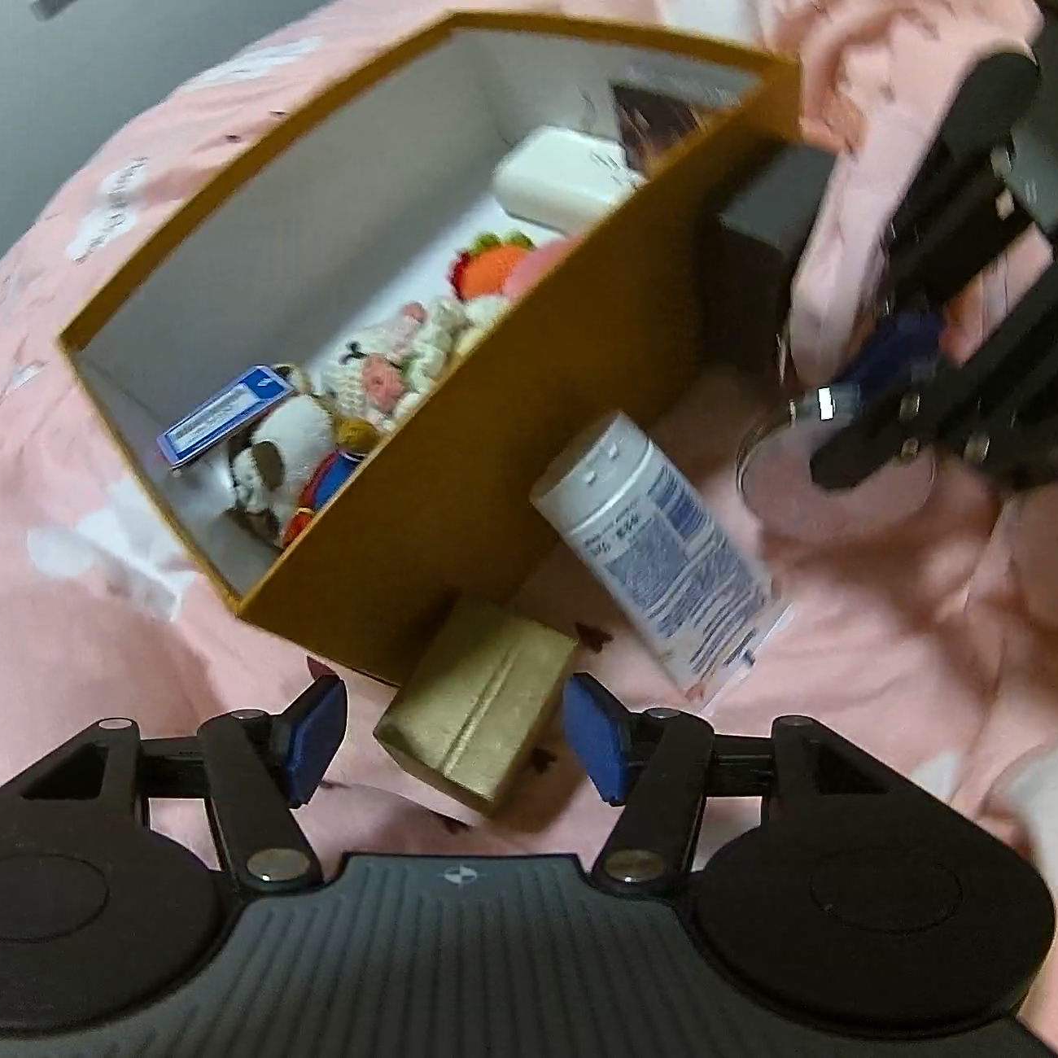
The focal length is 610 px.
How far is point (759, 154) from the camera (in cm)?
17.2
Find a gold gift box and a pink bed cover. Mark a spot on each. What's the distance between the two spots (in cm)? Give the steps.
Gold gift box: pixel (481, 725), depth ≈ 17.6 cm
Pink bed cover: pixel (9, 652), depth ≈ 19.8 cm
Difference across the image ≈ 19.2 cm
Depth difference = 19.8 − 17.6 = 2.2 cm
Total distance = √(difference across the image² + depth difference²) = √(19.2² + 2.2²) = 19.3 cm
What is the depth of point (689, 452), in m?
0.234
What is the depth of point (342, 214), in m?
0.309
